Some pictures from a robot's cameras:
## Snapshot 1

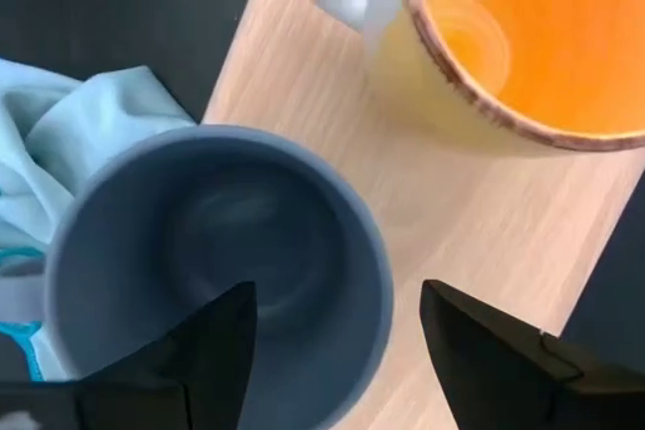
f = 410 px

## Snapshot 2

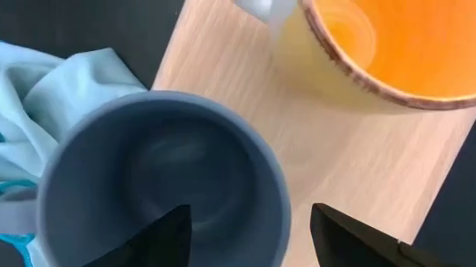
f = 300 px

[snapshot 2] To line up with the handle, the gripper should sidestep left.
